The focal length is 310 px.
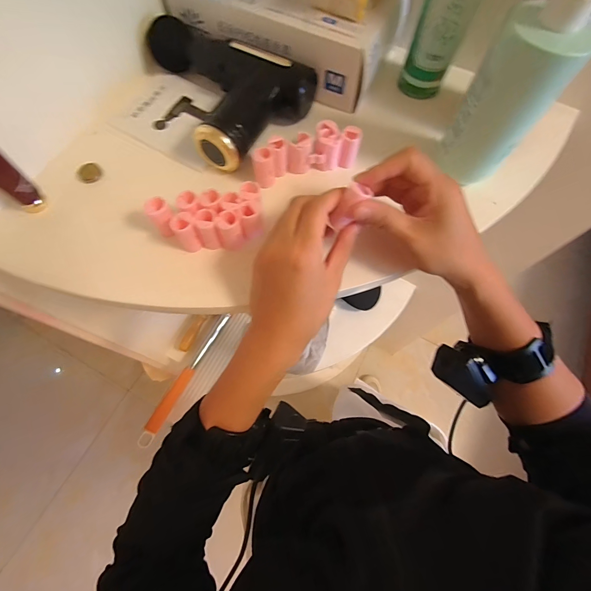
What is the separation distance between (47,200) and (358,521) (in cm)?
37.8

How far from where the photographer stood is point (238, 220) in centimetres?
25.6

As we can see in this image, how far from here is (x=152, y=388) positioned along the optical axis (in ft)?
4.468

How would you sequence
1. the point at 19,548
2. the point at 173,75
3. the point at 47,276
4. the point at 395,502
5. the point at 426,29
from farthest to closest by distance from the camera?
the point at 19,548, the point at 173,75, the point at 426,29, the point at 47,276, the point at 395,502

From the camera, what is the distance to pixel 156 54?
345 mm

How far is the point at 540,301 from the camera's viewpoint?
1.246 meters

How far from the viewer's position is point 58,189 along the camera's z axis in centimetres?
30.1

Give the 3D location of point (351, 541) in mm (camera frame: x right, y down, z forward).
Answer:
(35, 156, 199)

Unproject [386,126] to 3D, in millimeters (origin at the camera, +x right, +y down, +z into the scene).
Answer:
(100, -185, 342)

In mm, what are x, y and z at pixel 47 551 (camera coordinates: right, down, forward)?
(-927, 958, 1171)

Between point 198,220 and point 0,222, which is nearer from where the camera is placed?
point 198,220

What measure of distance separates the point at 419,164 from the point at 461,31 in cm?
19.2

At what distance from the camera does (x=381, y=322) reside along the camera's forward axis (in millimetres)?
799

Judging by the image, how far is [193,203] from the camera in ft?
0.854

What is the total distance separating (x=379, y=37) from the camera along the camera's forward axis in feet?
1.009

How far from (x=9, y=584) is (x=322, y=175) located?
174.5 centimetres

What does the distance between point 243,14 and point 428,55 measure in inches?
7.54

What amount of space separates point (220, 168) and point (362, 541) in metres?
0.322

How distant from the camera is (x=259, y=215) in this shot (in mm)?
263

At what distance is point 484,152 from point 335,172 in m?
0.130

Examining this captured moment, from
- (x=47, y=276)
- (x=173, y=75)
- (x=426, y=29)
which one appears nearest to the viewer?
(x=47, y=276)

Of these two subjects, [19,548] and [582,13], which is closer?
[582,13]

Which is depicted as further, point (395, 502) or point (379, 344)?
point (379, 344)
